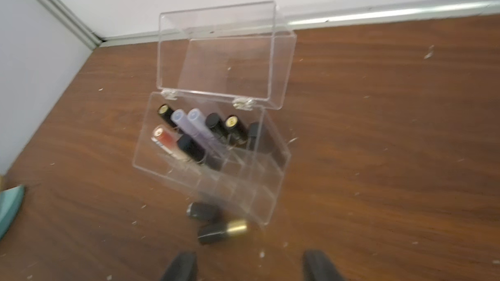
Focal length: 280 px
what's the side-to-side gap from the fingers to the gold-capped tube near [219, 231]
2.2cm left.
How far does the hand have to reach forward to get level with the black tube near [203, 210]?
20.1cm.
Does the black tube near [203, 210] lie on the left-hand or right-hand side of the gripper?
Left.
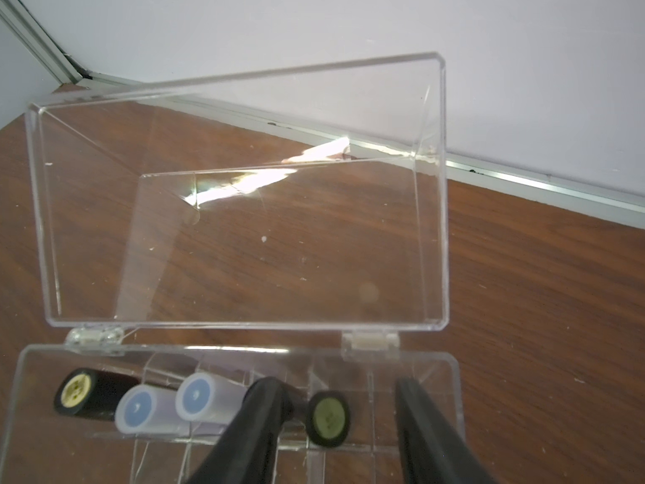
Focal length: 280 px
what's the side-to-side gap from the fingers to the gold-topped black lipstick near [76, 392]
11.5cm left.
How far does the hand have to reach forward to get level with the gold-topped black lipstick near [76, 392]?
2.1cm.
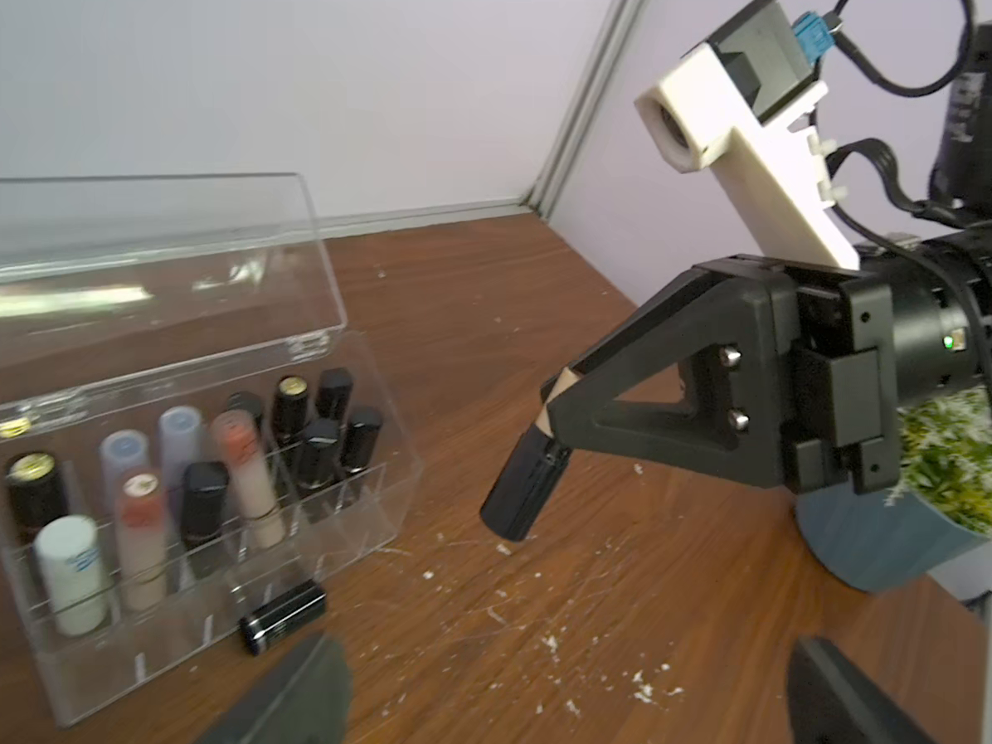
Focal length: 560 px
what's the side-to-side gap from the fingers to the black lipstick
1.2cm left.
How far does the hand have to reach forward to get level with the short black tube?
14.4cm.
